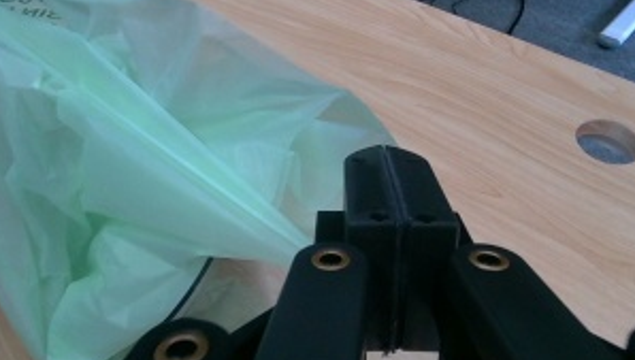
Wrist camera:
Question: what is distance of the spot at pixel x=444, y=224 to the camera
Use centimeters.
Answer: 7.9

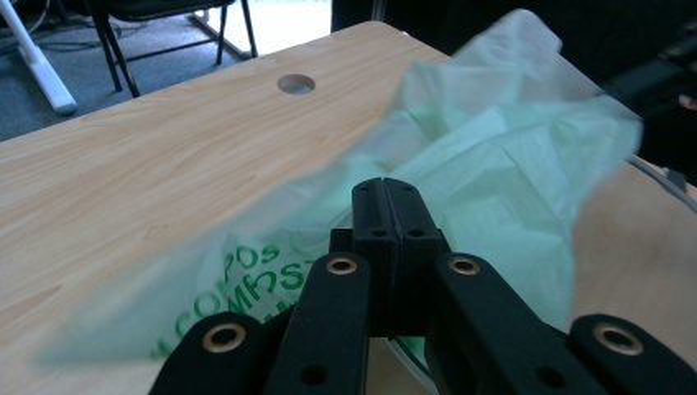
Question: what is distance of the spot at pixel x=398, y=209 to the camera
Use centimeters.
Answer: 9.3

